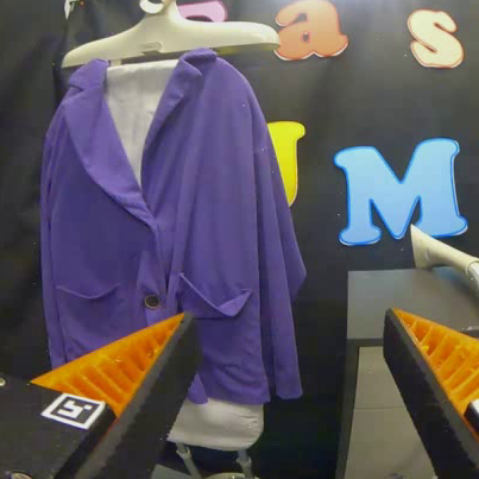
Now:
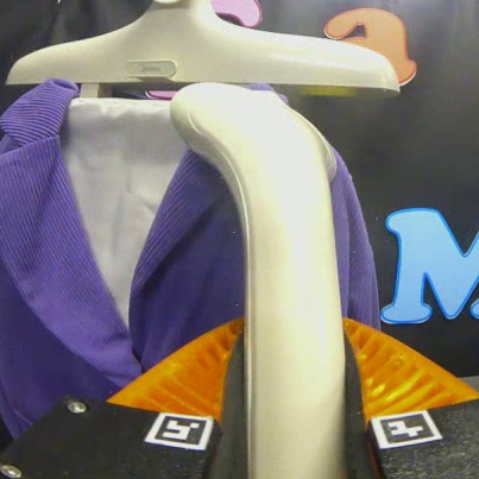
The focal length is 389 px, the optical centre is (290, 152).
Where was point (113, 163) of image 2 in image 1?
[132, 96]
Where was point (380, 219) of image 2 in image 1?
[331, 158]
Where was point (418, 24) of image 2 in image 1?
[349, 6]
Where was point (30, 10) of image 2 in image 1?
[45, 25]
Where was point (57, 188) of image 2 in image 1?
[103, 111]
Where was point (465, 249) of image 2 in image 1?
[401, 177]
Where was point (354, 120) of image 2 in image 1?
[304, 86]
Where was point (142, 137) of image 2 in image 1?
[147, 80]
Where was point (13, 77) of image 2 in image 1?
[67, 62]
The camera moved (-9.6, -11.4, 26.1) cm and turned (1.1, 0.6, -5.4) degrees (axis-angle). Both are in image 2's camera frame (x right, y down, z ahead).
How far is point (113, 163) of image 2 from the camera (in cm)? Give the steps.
Same point in image 1: (132, 96)
Lens distortion: too large to triangulate
Depth by eye ≈ 27.1 cm
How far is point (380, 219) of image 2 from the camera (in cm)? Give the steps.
Same point in image 1: (331, 158)
Lens distortion: too large to triangulate
Depth by eye ≈ 78.4 cm
